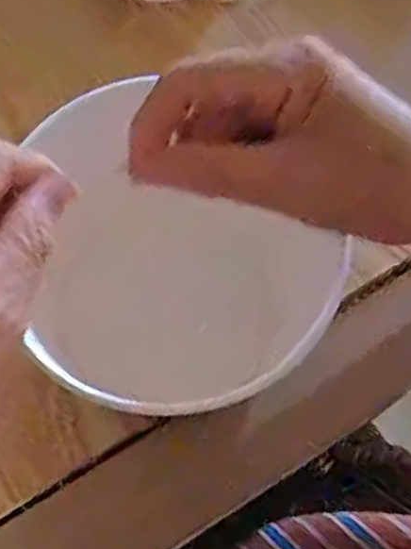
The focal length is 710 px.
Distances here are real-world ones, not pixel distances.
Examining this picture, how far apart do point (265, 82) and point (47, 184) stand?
0.087m

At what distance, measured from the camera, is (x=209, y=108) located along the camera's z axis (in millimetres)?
255

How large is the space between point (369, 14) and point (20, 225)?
40.6 centimetres

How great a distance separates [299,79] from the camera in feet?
0.805

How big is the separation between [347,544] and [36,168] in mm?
258

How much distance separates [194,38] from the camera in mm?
528

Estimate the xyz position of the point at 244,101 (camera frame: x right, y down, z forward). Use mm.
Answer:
(14, -62, 251)

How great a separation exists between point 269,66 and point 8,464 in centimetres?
29.0

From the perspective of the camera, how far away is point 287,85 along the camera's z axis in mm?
246

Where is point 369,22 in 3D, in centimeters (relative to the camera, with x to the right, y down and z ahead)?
(12.9, -19.8, 54.7)

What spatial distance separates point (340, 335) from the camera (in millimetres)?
455

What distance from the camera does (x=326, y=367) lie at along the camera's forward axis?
0.461m

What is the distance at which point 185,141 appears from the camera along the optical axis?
263 mm

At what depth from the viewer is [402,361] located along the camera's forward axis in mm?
448

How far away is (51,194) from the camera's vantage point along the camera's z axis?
0.259 meters

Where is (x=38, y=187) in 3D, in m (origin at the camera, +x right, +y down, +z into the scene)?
(-0.061, -0.032, 0.253)
